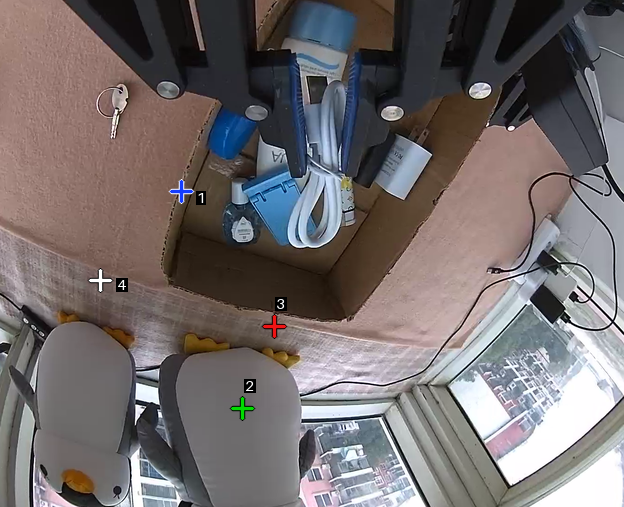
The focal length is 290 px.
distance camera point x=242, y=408 26.7 cm
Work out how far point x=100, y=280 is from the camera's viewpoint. 23.6 cm
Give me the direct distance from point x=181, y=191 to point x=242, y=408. 23.1 cm
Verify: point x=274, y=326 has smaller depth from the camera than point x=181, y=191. nope
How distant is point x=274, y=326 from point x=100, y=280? 20.5 cm
